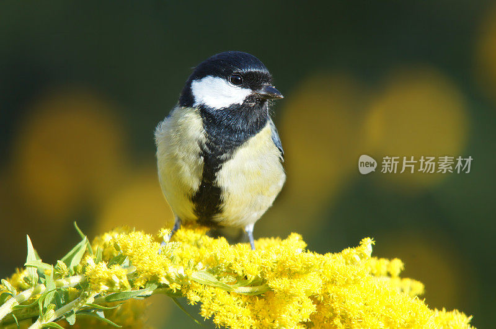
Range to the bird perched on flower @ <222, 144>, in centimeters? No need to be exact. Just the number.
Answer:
31
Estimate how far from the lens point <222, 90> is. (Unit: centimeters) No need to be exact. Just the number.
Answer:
32
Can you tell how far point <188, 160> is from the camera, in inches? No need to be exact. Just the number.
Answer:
12
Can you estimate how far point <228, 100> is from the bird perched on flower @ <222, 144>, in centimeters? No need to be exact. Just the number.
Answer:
2
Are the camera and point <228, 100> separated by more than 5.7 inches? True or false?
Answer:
True
